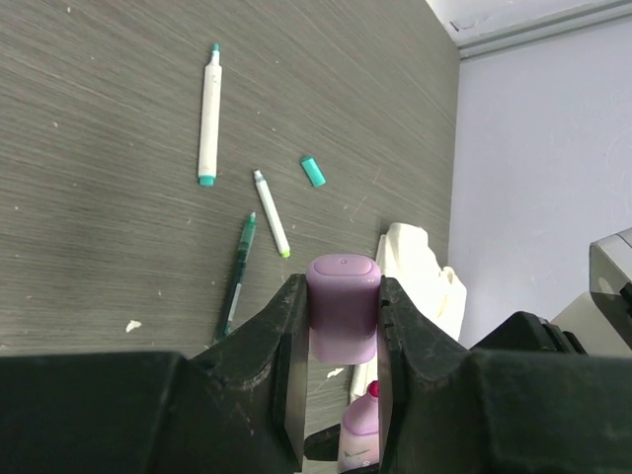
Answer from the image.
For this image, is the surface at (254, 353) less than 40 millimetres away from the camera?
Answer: No.
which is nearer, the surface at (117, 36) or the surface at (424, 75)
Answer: The surface at (117, 36).
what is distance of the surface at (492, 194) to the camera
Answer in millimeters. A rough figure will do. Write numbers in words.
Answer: Seven hundred one millimetres.
